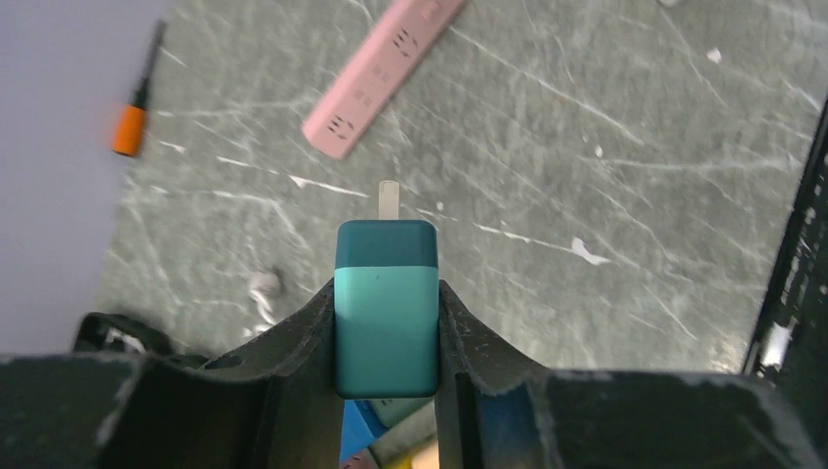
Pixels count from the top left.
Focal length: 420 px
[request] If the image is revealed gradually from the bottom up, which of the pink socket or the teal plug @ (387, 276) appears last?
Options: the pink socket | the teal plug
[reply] the pink socket
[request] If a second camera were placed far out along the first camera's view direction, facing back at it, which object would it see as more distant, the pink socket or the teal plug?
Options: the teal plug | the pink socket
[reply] the teal plug
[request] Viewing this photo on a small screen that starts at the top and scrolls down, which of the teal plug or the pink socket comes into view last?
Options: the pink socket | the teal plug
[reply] the teal plug
